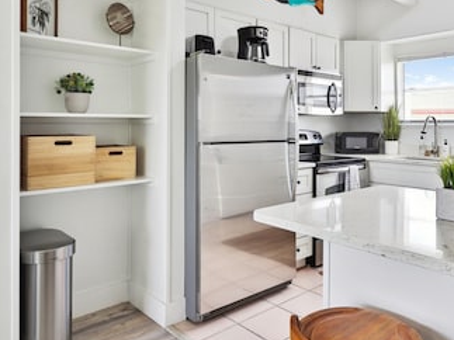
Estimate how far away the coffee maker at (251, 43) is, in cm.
333.0
